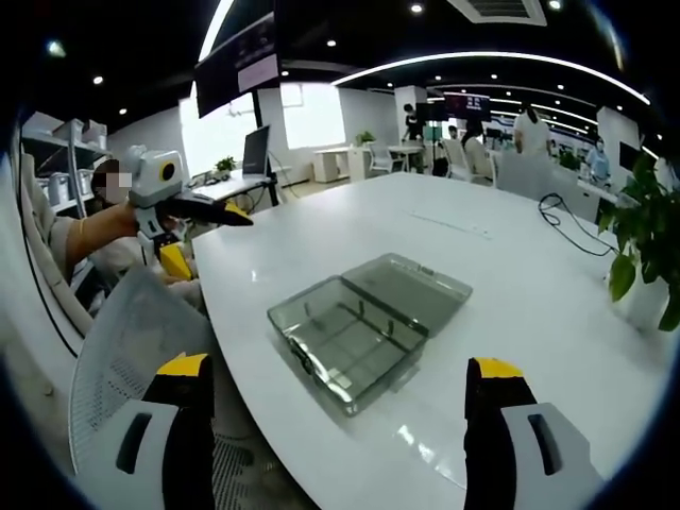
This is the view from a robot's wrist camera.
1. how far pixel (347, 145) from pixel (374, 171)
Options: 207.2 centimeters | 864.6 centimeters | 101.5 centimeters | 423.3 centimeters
207.2 centimeters
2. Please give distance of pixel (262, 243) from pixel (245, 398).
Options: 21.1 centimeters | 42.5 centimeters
42.5 centimeters
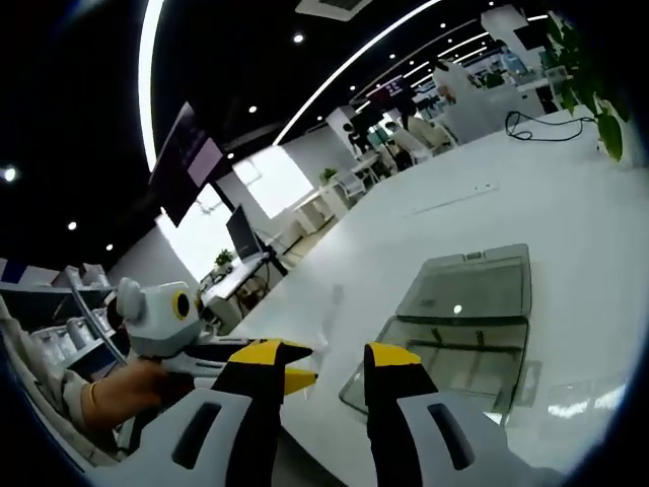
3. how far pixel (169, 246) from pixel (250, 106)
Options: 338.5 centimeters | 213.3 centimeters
338.5 centimeters
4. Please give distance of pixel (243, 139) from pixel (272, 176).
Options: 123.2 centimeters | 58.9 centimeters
123.2 centimeters
